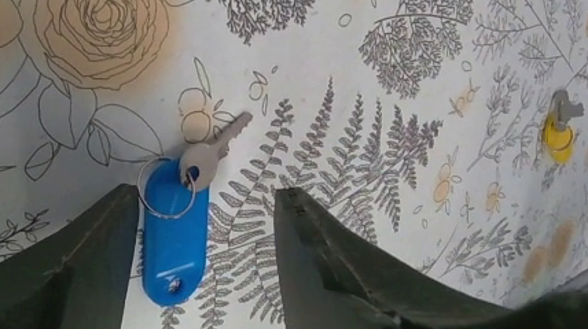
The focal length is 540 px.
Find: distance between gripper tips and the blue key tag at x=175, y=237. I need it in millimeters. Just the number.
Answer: 19
